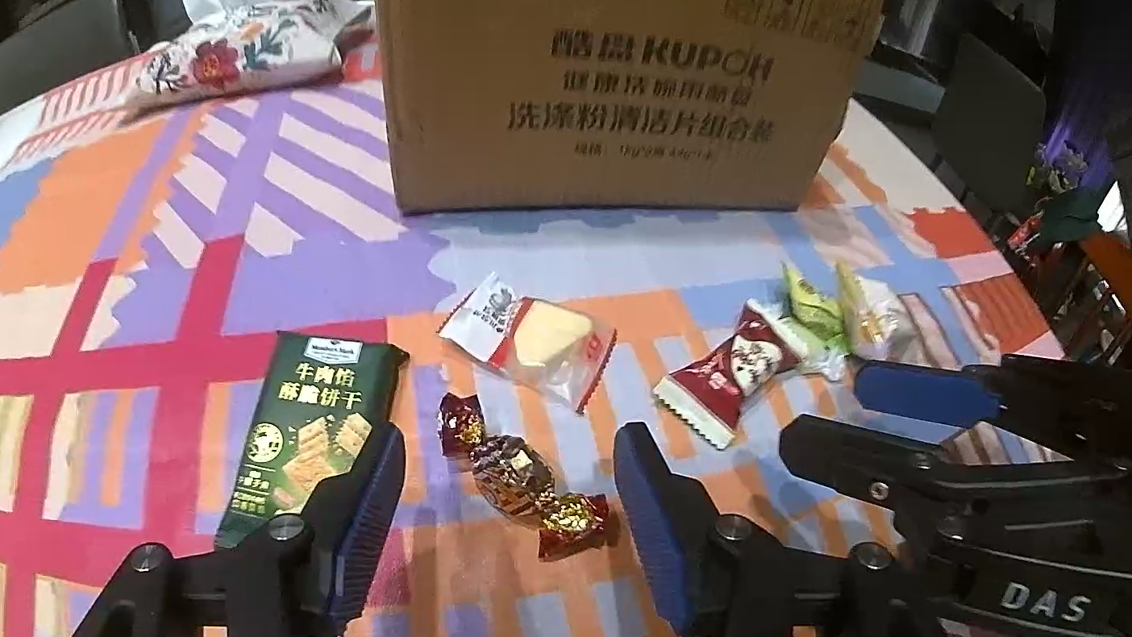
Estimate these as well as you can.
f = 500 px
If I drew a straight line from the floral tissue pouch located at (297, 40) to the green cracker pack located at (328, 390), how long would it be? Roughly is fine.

It comes to 11 inches.

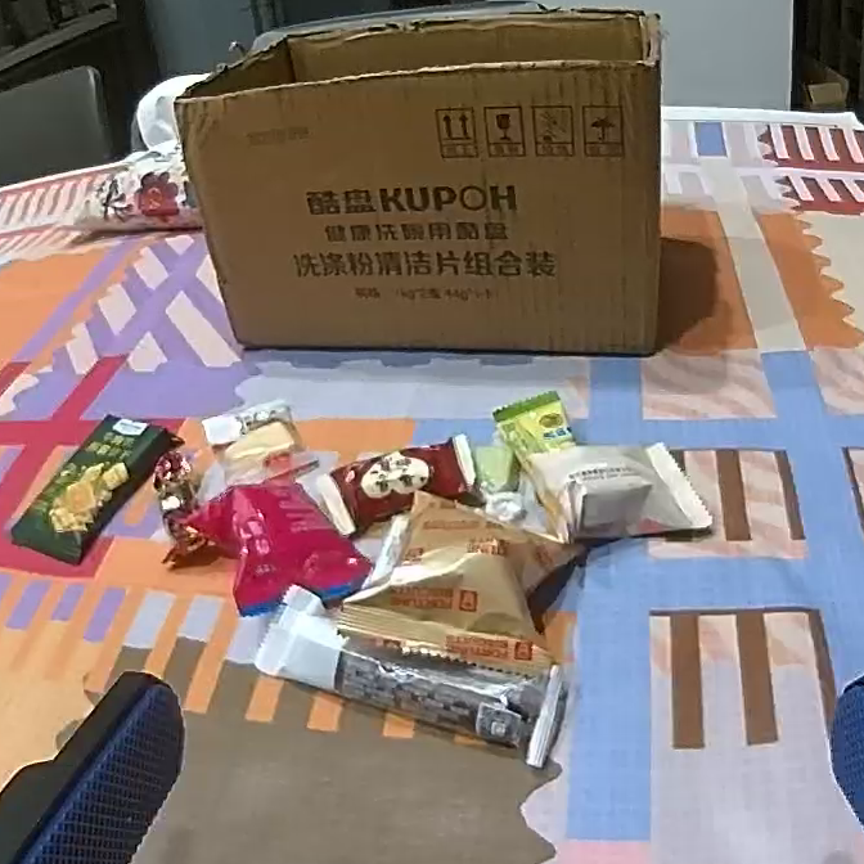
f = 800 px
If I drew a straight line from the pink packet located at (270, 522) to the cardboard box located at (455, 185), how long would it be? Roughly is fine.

It comes to 7 inches.

